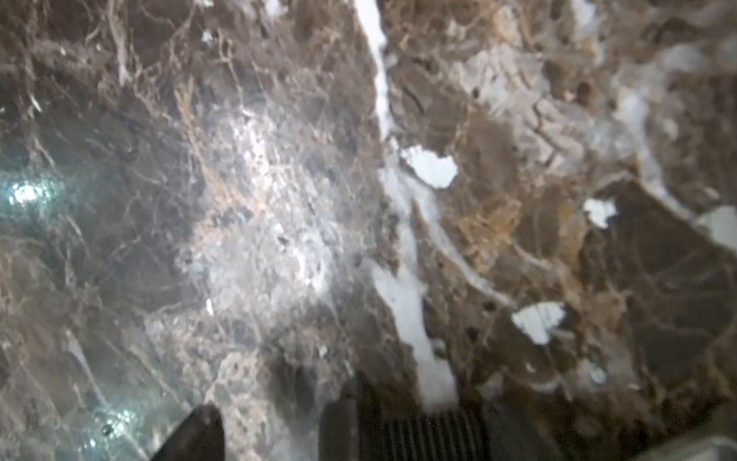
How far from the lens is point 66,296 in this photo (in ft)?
0.411

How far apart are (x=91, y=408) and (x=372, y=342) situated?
0.088 meters

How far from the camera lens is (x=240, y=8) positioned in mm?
99

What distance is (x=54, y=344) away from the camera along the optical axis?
0.129m

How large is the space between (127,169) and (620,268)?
0.397 ft

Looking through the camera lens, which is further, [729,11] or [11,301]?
[11,301]

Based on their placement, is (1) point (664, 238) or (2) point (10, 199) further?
(2) point (10, 199)

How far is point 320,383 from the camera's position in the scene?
0.112 m

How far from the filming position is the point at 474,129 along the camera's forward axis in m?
0.094

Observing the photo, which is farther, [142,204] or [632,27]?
[142,204]

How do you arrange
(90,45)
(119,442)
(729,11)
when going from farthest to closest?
(119,442) → (90,45) → (729,11)

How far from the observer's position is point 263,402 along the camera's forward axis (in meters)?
0.117

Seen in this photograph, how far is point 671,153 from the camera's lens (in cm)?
8.7

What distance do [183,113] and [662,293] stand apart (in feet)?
0.379

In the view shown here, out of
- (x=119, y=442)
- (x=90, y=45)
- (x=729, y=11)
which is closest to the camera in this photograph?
(x=729, y=11)

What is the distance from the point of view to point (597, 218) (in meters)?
0.092

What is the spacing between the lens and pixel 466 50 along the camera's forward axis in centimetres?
9.1

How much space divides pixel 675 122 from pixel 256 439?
0.393 feet

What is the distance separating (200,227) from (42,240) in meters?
0.053

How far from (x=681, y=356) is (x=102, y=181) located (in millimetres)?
144

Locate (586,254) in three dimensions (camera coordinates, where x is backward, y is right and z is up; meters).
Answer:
(-0.094, 0.046, -0.004)

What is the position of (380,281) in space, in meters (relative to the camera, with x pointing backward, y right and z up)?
(-0.104, 0.003, -0.011)

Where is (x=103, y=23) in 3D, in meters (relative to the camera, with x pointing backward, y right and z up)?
(-0.107, -0.071, 0.052)
